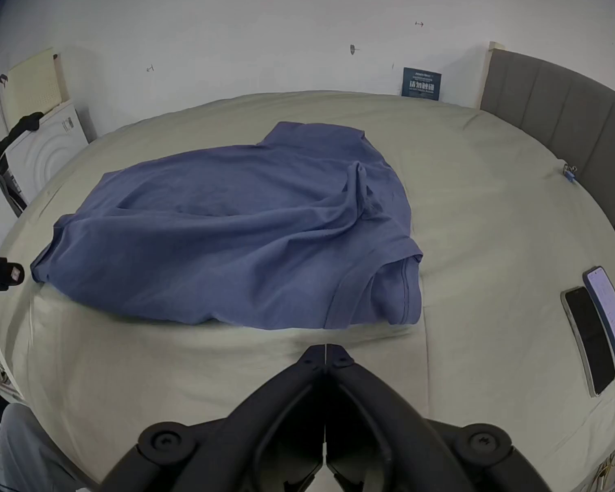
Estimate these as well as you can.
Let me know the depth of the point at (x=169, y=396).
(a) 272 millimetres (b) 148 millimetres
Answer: (b)
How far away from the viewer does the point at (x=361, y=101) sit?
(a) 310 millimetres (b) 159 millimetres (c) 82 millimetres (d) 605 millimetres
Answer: (d)
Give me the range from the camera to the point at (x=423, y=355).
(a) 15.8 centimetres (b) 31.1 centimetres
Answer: (a)
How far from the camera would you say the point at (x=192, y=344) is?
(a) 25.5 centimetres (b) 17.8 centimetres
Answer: (b)
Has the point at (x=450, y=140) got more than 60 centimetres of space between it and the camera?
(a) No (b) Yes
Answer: (a)
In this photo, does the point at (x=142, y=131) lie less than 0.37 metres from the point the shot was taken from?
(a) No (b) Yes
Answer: (a)
